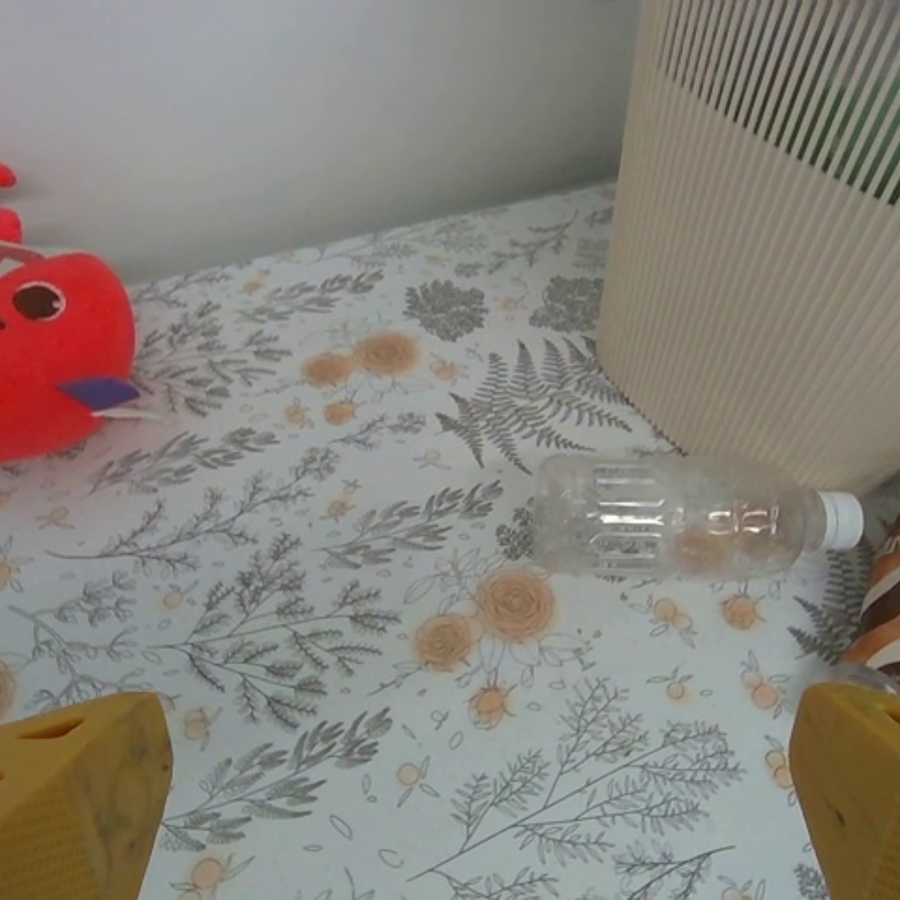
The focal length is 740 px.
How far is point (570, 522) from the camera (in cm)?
35.3
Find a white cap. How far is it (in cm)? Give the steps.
Pixel: (844, 514)
Endpoints: (840, 491), (842, 547)
Apparent span = sqrt((842 - 840)^2 + (547 - 491)^2) = 56 px
Physical span ≈ 2.9 cm
Depth = focal length * physical span / apparent span = 740 * 2.9 / 56 = 38.3 cm
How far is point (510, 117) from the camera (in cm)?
59.5
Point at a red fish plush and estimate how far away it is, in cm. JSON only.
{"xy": [4, 338], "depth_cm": 36.5}
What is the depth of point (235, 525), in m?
0.403
